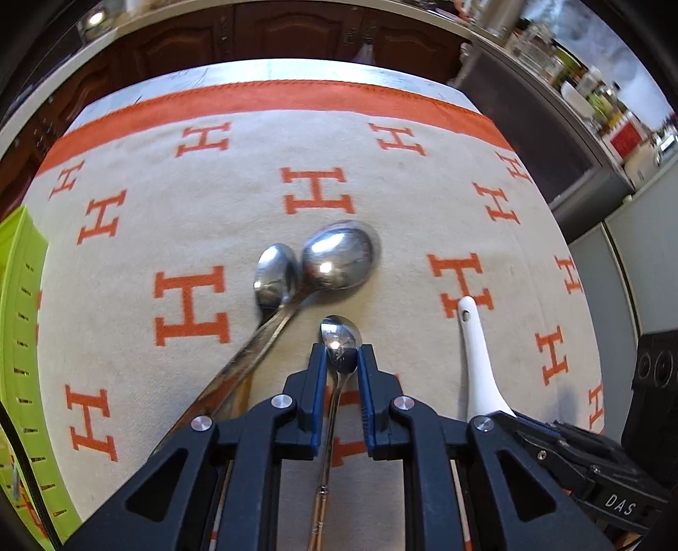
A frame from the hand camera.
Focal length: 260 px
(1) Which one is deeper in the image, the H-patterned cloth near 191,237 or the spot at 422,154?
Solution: spot at 422,154
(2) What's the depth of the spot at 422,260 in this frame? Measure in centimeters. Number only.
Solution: 17
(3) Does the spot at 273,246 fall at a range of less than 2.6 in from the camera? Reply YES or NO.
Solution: NO.
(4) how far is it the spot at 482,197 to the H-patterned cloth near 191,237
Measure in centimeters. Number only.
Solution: 25
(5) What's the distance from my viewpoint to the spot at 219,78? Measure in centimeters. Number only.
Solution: 23
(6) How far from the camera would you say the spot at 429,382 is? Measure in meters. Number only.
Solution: 0.14
